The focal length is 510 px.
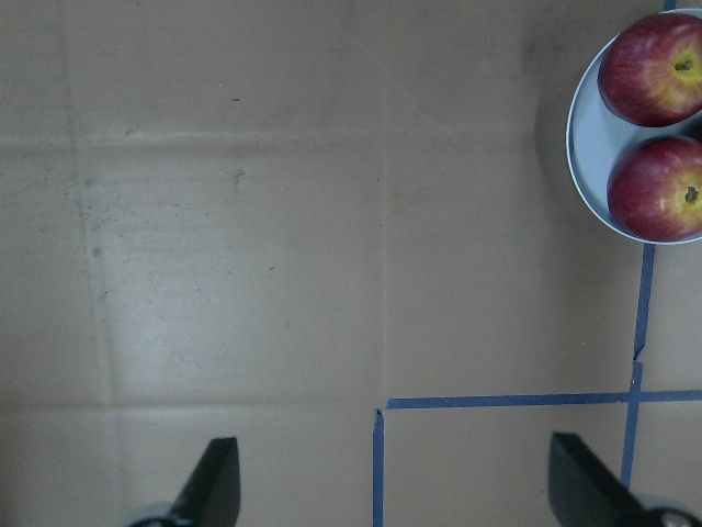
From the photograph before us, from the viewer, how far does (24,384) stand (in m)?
0.449

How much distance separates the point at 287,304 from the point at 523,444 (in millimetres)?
255

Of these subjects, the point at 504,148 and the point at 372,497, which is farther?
the point at 372,497

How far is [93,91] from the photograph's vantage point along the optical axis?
40.4 centimetres

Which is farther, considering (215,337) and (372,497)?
(372,497)

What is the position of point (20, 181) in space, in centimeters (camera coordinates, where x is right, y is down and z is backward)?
(-27.8, -6.5, -41.6)

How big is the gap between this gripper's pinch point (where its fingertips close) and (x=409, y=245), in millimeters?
287

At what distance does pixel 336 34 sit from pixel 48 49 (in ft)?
0.745

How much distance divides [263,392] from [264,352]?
3.8 cm

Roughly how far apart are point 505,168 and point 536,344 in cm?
16.0

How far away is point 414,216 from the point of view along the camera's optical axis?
0.431 meters

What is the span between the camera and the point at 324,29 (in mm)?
401

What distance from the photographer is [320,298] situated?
442 mm

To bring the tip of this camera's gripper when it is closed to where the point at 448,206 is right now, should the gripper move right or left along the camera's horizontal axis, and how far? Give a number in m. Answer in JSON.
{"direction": "right", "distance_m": 0.066}

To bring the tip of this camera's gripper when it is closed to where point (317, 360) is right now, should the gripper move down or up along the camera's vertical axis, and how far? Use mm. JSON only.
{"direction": "down", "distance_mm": 30}

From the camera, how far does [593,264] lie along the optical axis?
443mm

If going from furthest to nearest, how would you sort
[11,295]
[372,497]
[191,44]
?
1. [372,497]
2. [11,295]
3. [191,44]

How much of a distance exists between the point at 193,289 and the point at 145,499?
21.0 centimetres

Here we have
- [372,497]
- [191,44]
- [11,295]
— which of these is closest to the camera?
[191,44]

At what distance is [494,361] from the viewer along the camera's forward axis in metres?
0.457

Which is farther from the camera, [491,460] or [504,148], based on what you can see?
[491,460]

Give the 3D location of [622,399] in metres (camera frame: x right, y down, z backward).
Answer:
(0.245, 0.129, -0.468)

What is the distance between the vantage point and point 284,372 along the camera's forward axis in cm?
45.3

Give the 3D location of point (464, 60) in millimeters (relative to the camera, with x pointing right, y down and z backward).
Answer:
(86, -160, -408)

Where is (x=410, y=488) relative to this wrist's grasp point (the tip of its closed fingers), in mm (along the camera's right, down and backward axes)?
(39, 155, -319)

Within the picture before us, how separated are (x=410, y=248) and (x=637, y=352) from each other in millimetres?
230

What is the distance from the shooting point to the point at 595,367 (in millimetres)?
461
